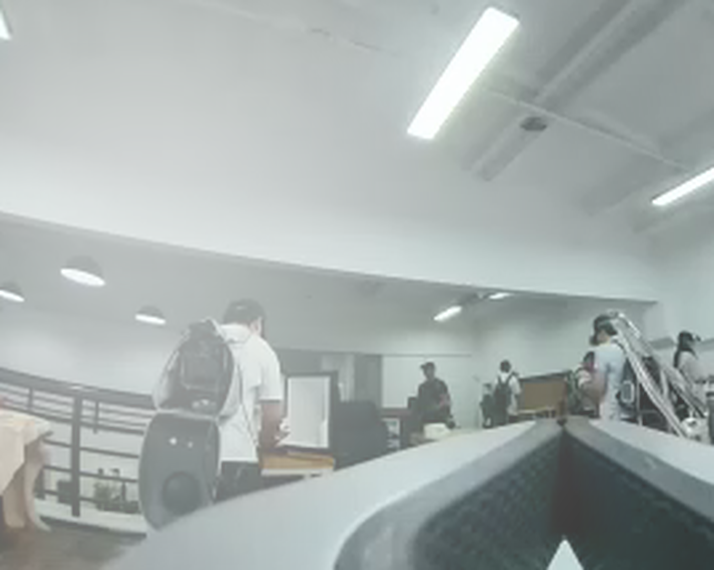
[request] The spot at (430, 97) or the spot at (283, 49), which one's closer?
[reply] The spot at (430, 97).
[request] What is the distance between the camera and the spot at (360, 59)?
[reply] 3.05 m.
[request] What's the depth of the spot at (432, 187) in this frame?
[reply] 3.81 m.
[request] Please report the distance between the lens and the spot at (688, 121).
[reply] 2.66 m.
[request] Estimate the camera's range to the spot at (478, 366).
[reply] 5.67 m.
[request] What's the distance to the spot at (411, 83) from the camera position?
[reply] 3.19 m.
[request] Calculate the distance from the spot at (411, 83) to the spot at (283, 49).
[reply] 1.06 m.
